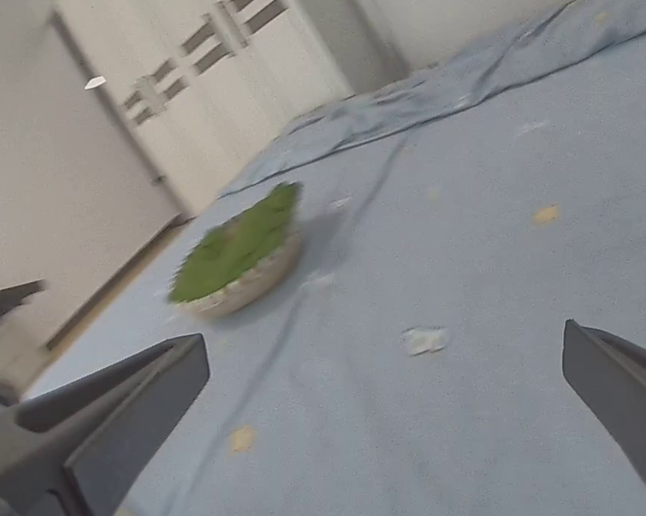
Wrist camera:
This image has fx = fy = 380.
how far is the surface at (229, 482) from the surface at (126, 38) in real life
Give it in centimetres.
Estimated: 230.6 cm.

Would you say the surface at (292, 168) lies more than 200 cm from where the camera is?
Nope

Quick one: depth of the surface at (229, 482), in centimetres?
Somewhere near 39.3 cm.

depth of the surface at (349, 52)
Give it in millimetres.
Looks like 1549 mm.

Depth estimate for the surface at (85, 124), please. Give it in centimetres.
325.4 cm or so.

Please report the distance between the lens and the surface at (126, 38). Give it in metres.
Around 1.868 m.

